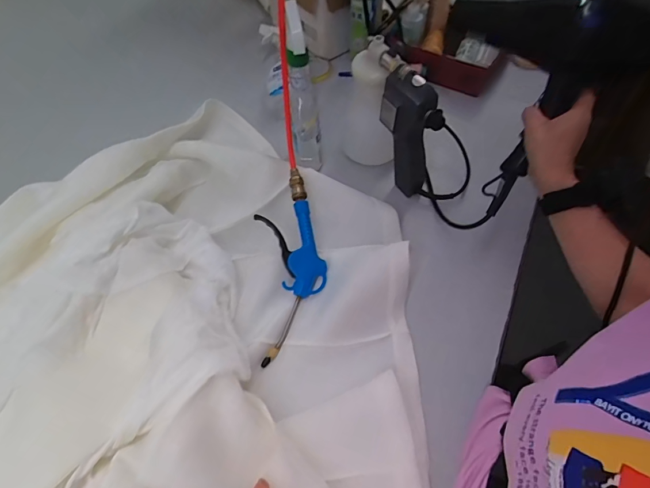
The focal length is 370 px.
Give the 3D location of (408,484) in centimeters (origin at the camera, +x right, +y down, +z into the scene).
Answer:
(9.1, 26.2, 39.9)

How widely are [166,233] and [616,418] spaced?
539mm

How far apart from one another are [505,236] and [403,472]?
38.1 cm

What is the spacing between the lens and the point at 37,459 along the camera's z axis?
0.391 metres

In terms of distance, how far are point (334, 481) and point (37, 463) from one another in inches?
12.45

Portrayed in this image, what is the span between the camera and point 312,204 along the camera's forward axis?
0.569m

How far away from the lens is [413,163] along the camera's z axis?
60.0 centimetres

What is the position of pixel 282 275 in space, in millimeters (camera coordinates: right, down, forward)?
(-61, 45, 531)

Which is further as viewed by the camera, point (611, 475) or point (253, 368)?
point (253, 368)

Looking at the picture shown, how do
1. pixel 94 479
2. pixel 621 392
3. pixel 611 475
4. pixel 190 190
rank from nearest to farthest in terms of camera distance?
pixel 611 475 → pixel 621 392 → pixel 94 479 → pixel 190 190

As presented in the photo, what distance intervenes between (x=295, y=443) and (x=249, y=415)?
0.061 meters

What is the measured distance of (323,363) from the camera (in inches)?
18.84

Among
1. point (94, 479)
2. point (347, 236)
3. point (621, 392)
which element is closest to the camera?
point (621, 392)

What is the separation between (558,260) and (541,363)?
0.172 meters

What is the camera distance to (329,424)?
0.435 meters

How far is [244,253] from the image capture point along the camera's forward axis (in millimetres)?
542

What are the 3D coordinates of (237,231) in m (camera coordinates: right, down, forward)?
(-0.131, -0.019, 0.550)

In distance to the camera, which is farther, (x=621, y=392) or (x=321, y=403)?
(x=321, y=403)

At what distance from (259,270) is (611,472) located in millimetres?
427

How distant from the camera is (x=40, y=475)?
0.385 metres

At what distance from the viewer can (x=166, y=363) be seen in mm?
438

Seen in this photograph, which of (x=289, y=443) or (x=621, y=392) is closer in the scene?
(x=621, y=392)

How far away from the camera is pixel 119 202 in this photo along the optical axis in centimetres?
52.5
